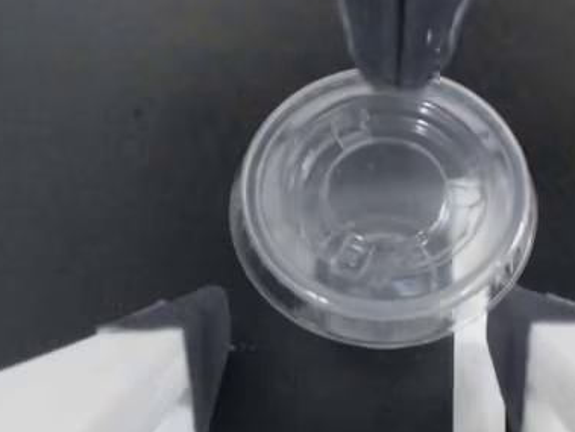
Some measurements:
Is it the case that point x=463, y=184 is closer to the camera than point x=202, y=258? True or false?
true
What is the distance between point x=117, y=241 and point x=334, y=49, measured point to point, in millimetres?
54
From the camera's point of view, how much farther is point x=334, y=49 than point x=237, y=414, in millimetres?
31
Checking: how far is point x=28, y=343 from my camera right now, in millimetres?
162
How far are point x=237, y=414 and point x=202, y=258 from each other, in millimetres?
28
